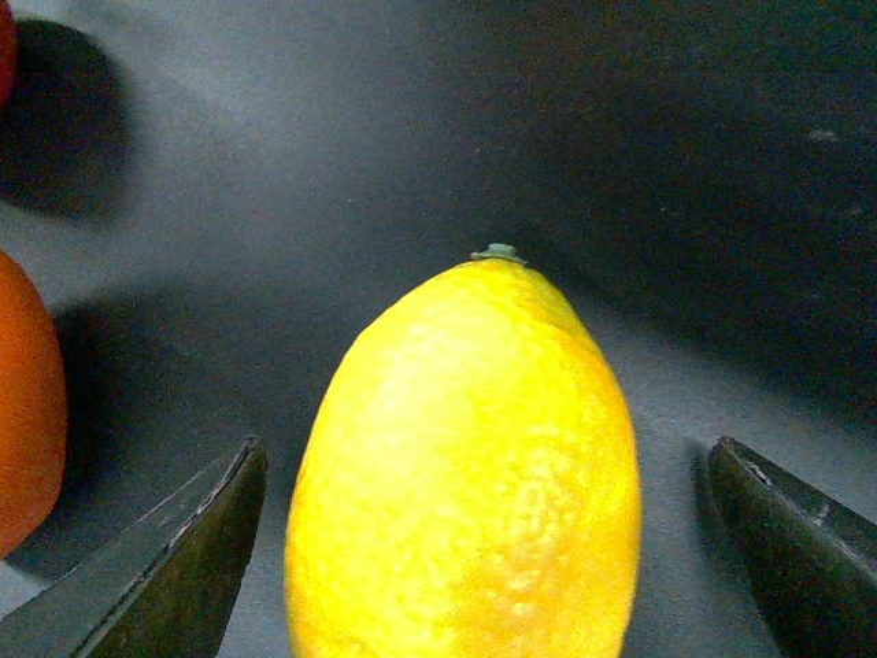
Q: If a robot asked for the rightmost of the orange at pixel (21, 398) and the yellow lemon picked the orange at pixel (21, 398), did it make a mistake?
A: yes
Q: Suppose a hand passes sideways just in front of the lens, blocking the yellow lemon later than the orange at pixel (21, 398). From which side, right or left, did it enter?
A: left
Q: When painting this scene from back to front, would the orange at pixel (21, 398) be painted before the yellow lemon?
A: yes
